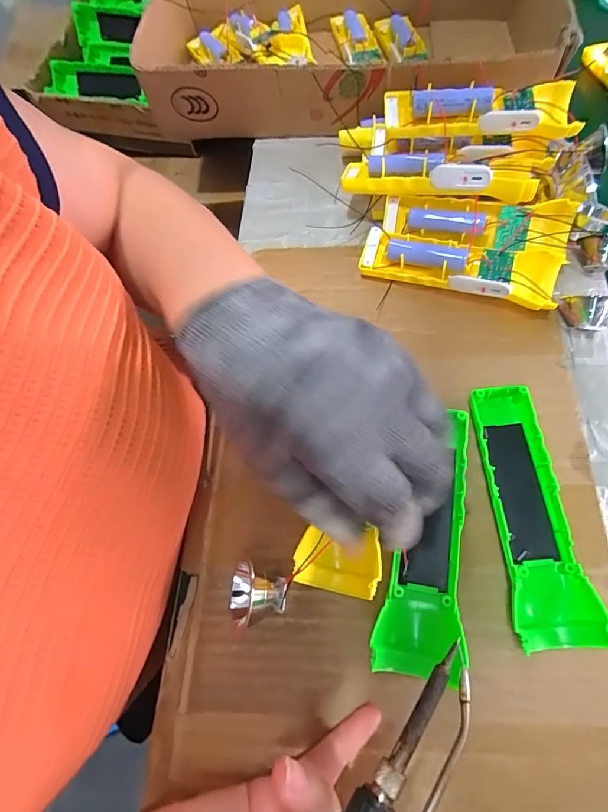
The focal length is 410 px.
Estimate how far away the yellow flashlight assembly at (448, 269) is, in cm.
34.3
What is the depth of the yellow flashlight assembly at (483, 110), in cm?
34.8
